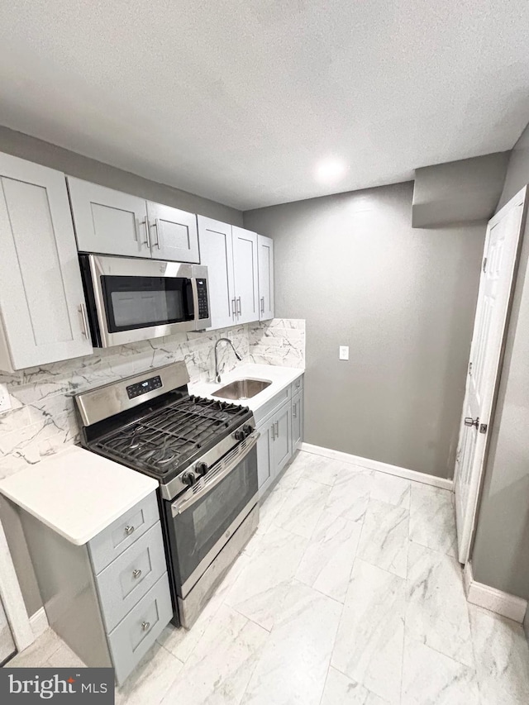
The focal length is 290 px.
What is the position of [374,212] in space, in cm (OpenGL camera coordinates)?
(87, 110, -227)

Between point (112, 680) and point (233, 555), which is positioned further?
point (233, 555)

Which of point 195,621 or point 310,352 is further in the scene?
point 310,352

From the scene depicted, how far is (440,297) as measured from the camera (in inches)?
85.0

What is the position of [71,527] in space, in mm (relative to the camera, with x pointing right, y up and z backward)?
(-676, -613, -1006)

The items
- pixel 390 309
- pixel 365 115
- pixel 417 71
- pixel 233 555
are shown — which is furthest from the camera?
pixel 390 309

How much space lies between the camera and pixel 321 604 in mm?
1569

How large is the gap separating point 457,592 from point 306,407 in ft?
5.39

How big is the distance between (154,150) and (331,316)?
1765 mm

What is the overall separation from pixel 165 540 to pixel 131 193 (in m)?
1.97

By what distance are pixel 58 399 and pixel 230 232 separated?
1.55m

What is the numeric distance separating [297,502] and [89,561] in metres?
1.62

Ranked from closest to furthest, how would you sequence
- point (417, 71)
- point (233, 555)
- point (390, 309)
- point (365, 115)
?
point (417, 71)
point (365, 115)
point (233, 555)
point (390, 309)

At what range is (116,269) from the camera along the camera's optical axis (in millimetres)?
1324

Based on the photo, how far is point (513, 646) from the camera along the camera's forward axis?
1360mm

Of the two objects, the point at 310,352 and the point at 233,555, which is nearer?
the point at 233,555

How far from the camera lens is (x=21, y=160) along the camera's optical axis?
1.04 metres

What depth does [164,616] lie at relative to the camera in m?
1.36

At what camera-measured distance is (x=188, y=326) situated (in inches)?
69.2

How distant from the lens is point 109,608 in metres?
1.10

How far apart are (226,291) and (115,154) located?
3.31ft

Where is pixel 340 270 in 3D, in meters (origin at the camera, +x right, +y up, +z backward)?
(0.65, 0.71, -2.49)

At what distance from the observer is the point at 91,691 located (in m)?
1.21
